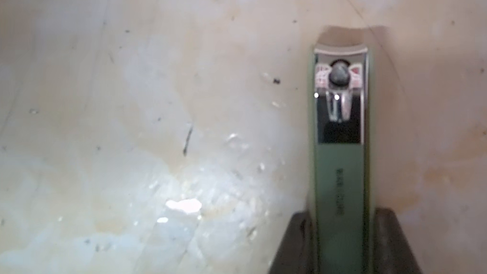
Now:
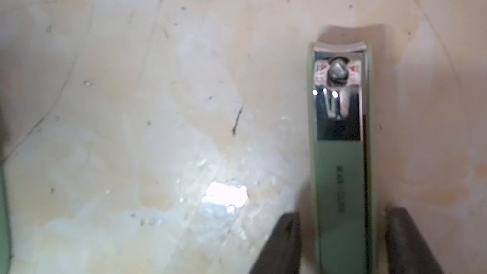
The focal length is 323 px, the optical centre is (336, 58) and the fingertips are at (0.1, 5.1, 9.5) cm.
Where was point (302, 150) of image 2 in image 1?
[255, 166]
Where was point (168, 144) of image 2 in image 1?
[119, 168]
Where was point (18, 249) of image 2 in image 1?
out of view
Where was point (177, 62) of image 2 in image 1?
[124, 85]
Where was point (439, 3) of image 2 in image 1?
[381, 14]
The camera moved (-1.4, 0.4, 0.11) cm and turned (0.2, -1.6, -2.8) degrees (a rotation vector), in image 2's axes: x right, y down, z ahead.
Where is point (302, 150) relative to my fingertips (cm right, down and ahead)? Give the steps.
Same point in image 1: (255, 166)
Lens distortion: small
Corrected for the turn = (255, 166) rotated by (-0.2, 1.6, 2.8) degrees = (259, 163)
Shift in x = 259 − 302 = -43 px
Pixels from centre = 259 − 336 = -77 px
Depth = (focal length × move right − pixels from centre × move ahead) / shift = (323 × (-1.4) − (-77) × 0.11) / (-43) = (-452.2 − (-8.47)) / (-43) = -443.73 / (-43) = 10.3 cm
Right of the camera ≈ -1.1 cm
Down from the camera ≈ 2.7 cm
From the fingertips = (right, down, depth) − fingertips = (-1.1, 2.7, 10.3) − (0.1, 5.1, 9.5) = (-1.2, -2.4, 0.8) cm
Would closing now pinch that exact spot? no
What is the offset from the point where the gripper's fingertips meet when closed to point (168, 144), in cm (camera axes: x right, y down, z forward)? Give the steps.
Same point in image 1: (119, 168)
Lens distortion: small
Corrected for the turn = (119, 168) rotated by (-0.2, 1.6, 2.8) degrees = (127, 157)
Shift in x = 127 − 168 = -41 px
Pixels from centre = 127 − 336 = -209 px
Depth = (focal length × move right − pixels from centre × move ahead) / shift = (323 × (-1.4) − (-209) × 0.11) / (-41) = (-452.2 − (-22.99)) / (-41) = -429.21 / (-41) = 10.5 cm
Right of the camera ≈ -5.5 cm
Down from the camera ≈ 2.6 cm
From the fingertips = (right, down, depth) − fingertips = (-5.5, 2.6, 10.5) − (0.1, 5.1, 9.5) = (-5.6, -2.5, 1.0) cm
Would closing now pinch that exact spot? no
